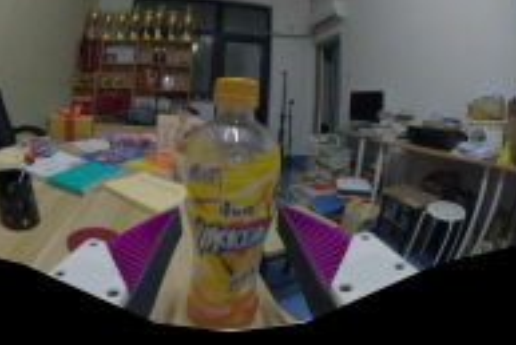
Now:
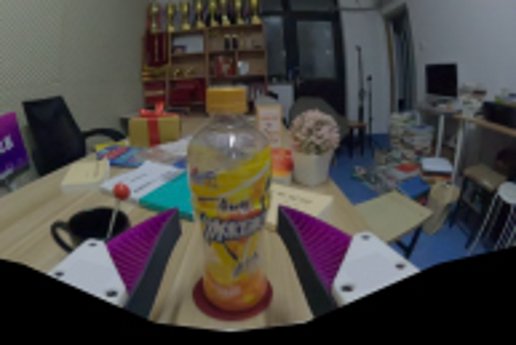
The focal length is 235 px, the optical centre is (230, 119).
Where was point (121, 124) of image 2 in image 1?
[47, 124]
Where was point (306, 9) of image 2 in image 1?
[237, 31]
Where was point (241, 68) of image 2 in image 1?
[167, 82]
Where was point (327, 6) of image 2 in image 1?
[260, 30]
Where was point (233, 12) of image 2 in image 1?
[167, 27]
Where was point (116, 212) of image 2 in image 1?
[24, 171]
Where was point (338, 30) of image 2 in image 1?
[267, 55]
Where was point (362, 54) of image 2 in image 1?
[287, 79]
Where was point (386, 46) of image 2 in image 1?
[313, 73]
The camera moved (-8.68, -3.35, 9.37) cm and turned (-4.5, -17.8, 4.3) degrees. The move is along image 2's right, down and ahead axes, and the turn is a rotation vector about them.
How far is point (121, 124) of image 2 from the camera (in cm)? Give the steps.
Same point in image 1: (47, 124)
Lens distortion: too large to triangulate
Depth by eye ≈ 288.7 cm
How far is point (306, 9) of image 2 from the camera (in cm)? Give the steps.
Same point in image 1: (237, 31)
Lens distortion: too large to triangulate
Depth by eye ≈ 326.0 cm
